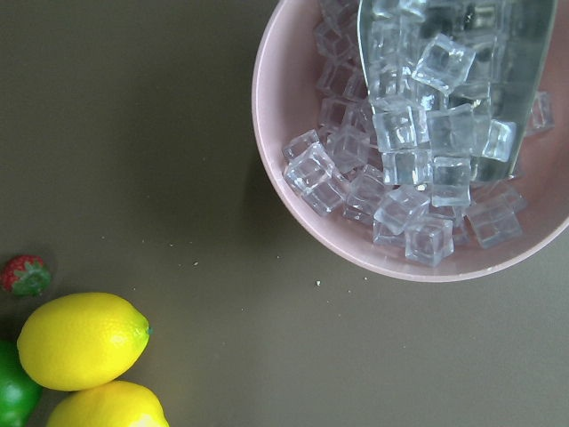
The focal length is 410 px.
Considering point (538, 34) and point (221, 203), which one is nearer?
point (538, 34)

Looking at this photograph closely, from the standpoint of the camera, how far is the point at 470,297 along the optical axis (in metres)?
0.315

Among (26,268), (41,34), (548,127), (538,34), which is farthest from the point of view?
(41,34)

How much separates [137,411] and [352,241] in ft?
0.611

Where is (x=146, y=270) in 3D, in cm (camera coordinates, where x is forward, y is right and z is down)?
(32.6, -11.0, 4.6)

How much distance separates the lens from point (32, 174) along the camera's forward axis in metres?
0.329

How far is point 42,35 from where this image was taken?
1.073 feet

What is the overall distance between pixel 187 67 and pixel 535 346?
34.5 cm

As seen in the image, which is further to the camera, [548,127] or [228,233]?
[228,233]

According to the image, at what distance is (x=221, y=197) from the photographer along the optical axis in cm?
32.2

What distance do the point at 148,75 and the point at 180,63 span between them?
0.027 m

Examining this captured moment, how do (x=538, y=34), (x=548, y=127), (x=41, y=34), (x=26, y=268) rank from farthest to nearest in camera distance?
(x=41, y=34)
(x=26, y=268)
(x=548, y=127)
(x=538, y=34)

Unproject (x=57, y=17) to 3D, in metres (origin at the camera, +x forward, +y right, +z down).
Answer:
(0.326, -0.182, -0.155)

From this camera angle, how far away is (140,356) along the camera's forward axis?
327 mm

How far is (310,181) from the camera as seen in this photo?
9.97 inches

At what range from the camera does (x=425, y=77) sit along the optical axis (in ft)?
0.737

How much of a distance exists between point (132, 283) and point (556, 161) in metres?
0.309

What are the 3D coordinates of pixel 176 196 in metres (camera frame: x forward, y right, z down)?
(0.324, -0.086, -0.013)

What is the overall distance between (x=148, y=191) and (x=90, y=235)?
2.30 inches

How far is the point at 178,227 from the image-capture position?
0.324 meters

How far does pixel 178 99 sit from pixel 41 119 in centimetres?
11.2

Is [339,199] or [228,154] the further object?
[228,154]

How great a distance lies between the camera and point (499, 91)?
0.735ft
